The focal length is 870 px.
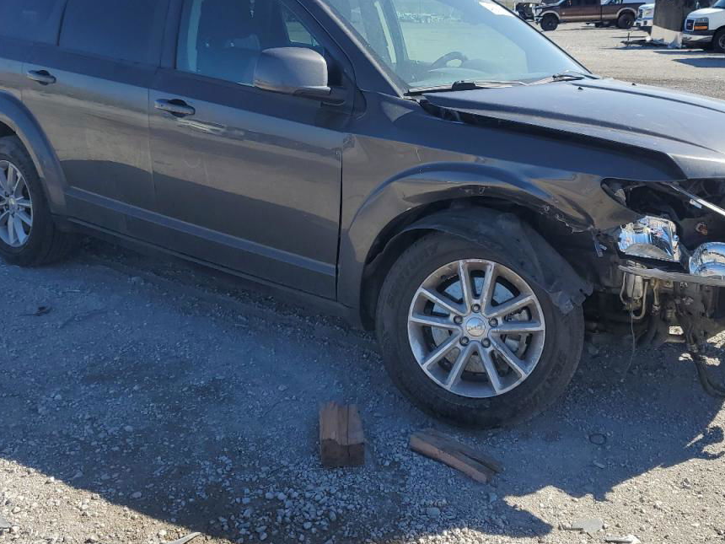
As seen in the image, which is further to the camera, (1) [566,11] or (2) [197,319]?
(1) [566,11]

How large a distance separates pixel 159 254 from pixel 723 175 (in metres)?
3.10

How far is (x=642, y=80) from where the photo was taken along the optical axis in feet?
56.8

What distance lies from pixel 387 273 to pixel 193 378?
44.4 inches

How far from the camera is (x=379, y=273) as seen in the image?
13.4 ft

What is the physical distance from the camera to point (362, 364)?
177 inches

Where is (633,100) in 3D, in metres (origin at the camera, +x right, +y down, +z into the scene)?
(1.29, -0.81, 4.04)

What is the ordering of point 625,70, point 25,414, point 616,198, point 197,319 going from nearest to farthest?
1. point 616,198
2. point 25,414
3. point 197,319
4. point 625,70

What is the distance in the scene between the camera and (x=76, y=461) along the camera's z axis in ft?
12.1

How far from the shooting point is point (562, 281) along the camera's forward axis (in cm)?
346

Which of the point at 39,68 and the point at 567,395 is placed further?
the point at 39,68

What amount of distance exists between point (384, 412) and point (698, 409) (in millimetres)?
1466

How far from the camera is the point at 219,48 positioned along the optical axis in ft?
14.8

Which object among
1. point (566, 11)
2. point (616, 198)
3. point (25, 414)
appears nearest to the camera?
point (616, 198)

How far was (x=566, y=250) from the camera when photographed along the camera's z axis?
3.59 m

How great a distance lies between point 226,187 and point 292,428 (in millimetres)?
1299

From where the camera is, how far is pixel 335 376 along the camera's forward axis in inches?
172

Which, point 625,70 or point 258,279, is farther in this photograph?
point 625,70

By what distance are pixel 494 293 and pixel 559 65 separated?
177cm

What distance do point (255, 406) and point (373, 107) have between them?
1483 millimetres

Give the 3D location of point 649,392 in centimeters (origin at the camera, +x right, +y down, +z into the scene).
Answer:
(139, 58, 418)

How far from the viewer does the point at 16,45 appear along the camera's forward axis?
5.66 m

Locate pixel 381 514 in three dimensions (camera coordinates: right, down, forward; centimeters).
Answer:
(7, 90, 330)
